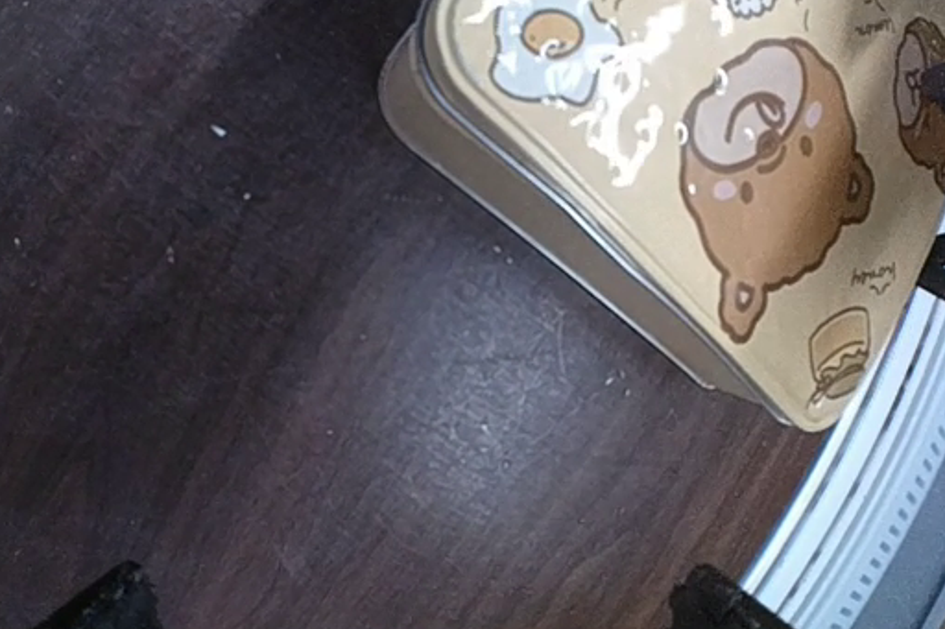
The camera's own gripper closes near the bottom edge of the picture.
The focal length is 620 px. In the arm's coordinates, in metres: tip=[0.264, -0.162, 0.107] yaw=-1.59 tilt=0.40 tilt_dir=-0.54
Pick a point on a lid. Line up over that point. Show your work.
Lid: pixel (698, 47)
Going straight down, the gripper lands at: (349, 431)
Gap right in the image ≈ 0.083 m
Gap up in the image ≈ 0.112 m
Image right, in the arm's axes = (cos(yaw), sin(yaw)) = (cos(-1.59), sin(-1.59)) = (-0.019, -1.000)
Image up, in the arm's axes = (-sin(yaw), cos(yaw)) = (1.000, -0.019)
Move = gap right × image right + gap up × image up = 0.083 × (-0.019, -1.000) + 0.112 × (1.000, -0.019) = (0.110, -0.085) m
Goal = tip + move = (0.264, -0.162) + (0.110, -0.085) = (0.374, -0.247) m
Length of the move = √(0.110² + (-0.085)²) = 0.139 m
Lined up already (within 0.02 m)? 0.139 ≥ 0.02, so no
